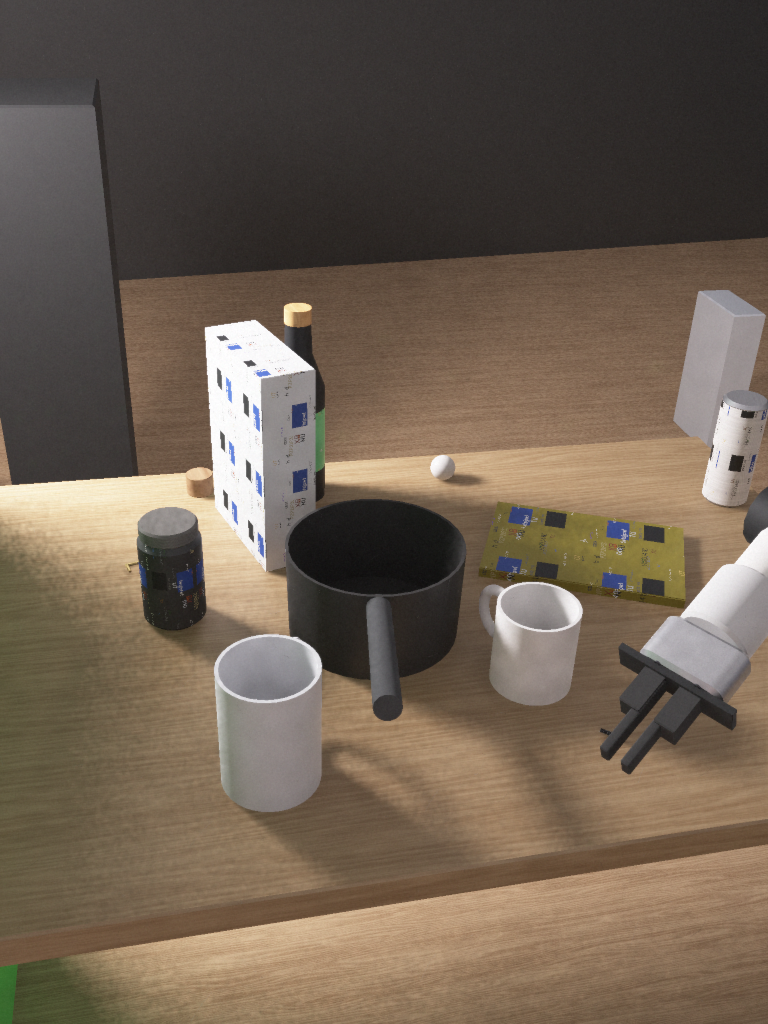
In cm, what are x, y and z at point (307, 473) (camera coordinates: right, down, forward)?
(-7.8, -3.9, 104.9)

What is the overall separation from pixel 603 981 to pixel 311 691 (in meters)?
1.043

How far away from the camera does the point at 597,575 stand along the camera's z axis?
1.080 meters

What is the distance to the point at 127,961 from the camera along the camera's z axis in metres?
1.547

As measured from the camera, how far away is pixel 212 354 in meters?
1.080

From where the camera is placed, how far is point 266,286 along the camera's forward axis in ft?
13.965

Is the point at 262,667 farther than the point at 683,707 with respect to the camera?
Yes

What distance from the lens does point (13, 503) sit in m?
1.188

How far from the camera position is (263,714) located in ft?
2.457

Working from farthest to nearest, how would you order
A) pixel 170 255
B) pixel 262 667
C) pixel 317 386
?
pixel 170 255
pixel 317 386
pixel 262 667

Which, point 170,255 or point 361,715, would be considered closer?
point 361,715

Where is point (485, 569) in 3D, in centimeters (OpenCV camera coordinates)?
(10.7, 6.1, 108.5)

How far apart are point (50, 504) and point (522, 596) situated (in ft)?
1.890

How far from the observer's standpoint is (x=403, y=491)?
1.243 m

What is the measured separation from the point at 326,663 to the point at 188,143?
141.38 inches

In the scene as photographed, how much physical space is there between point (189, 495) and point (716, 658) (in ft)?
2.215

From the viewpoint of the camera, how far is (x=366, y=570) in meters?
1.072
